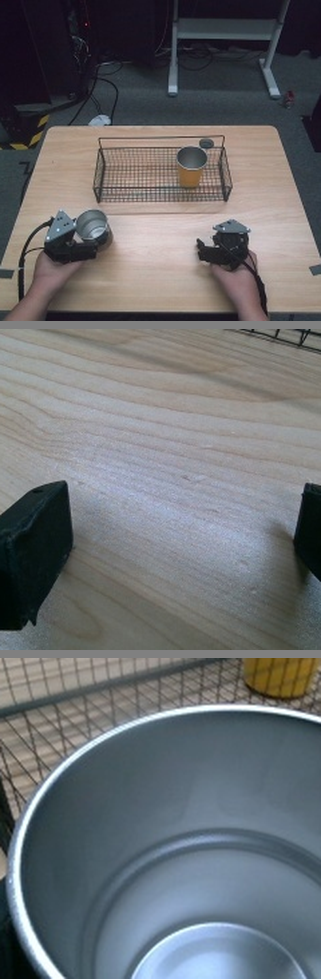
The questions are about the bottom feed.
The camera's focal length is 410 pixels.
Please tell me the depth of the steel cup at (254, 893) as seen from the camera.
Roughly 12.1 cm
Is pixel (295, 685) less than 50 cm out from the lens? Return a boolean.
True
Depth of pixel (134, 872) from the viewer?
Roughly 10.3 cm
What's the camera's distance to pixel (280, 664)?
Roughly 32.0 cm
Give me the range from the camera to pixel (104, 677).
Roughly 36.6 cm
Give the 3D distance separating the steel cup at (254, 893) and pixel (319, 845).
Roughly 3.2 cm
depth from camera for pixel (95, 898)
Roughly 9.2 cm
